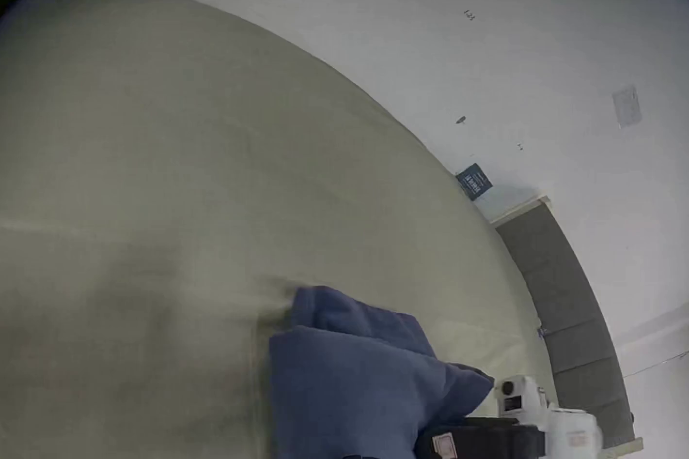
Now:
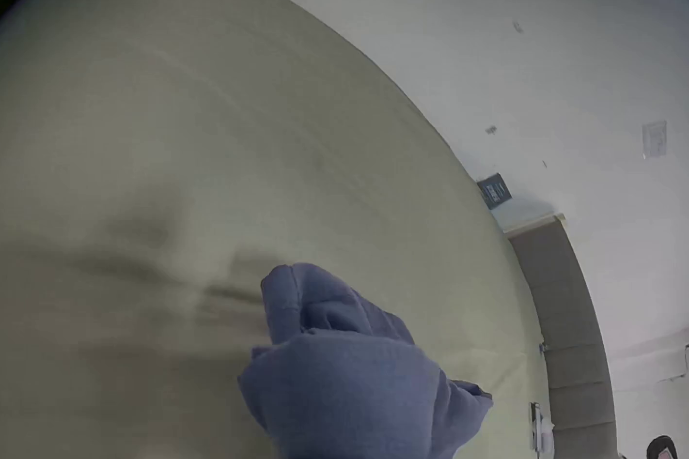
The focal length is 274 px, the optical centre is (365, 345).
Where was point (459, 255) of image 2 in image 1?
[428, 231]
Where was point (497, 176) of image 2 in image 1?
[475, 166]
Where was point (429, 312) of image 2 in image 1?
[385, 275]
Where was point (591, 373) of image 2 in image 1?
[595, 352]
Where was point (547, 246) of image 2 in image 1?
[535, 231]
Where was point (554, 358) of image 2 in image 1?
[555, 341]
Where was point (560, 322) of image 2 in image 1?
[557, 304]
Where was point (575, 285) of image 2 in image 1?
[567, 265]
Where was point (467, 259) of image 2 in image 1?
[439, 236]
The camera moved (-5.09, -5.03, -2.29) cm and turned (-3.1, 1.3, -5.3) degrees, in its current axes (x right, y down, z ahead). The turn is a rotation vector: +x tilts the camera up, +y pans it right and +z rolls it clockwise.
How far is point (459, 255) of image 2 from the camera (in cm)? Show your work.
In image 1: (428, 231)
Lens distortion: too large to triangulate
Depth by eye ≈ 45.3 cm
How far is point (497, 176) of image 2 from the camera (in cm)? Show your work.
In image 1: (475, 166)
Lens distortion: too large to triangulate
Depth by eye ≈ 96.9 cm
